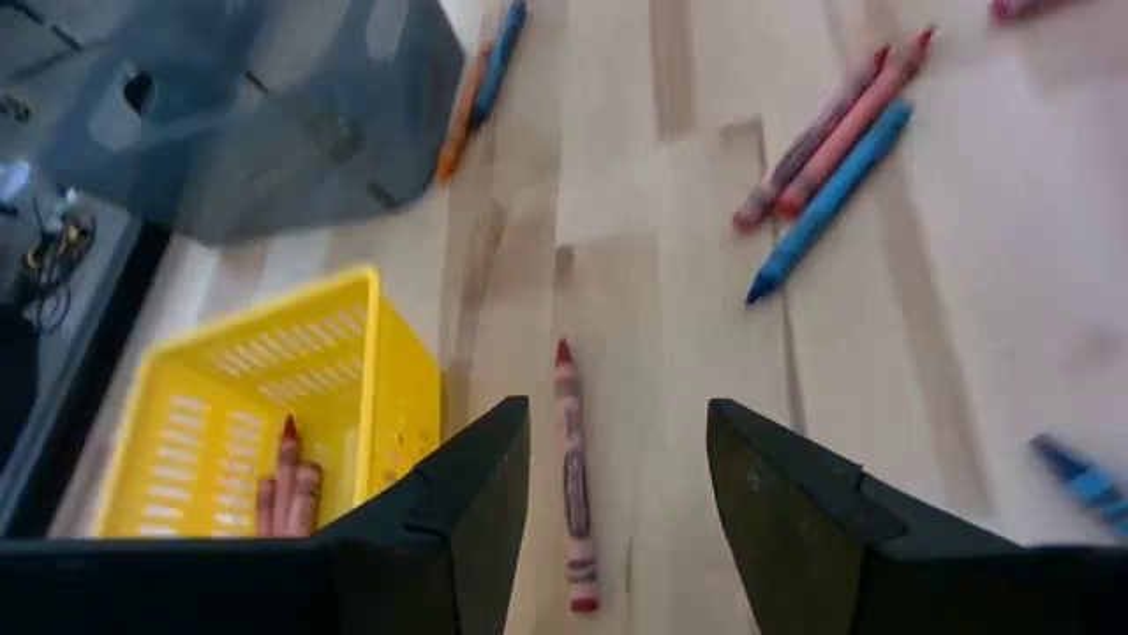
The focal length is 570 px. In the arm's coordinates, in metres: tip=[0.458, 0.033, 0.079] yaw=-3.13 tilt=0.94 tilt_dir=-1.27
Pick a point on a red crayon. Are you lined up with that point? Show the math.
Red crayon: pixel (571, 477)
Where the gripper would land if lowered straight down: (702, 510)
Gap right in the picture: about -0.042 m
Gap up in the picture: about 0.013 m
Picture right, in the arm's axes = (cos(yaw), sin(yaw)) = (cos(-3.13), sin(-3.13)) = (-1.000, -0.012)
Picture up, in the arm's axes = (-sin(yaw), cos(yaw)) = (0.012, -1.000)
Move = gap right * picture right + gap up * picture up = -0.042 * (-1.000, -0.012) + 0.013 * (0.012, -1.000) = (0.042, -0.012) m
Goal = tip + move = (0.458, 0.033) + (0.042, -0.012) = (0.500, 0.021) m
Distance to move = sqrt(0.042^2 + (-0.012)^2) = 0.044 m
Lined up (within 0.02 m)? 0.044 >= 0.02, so no
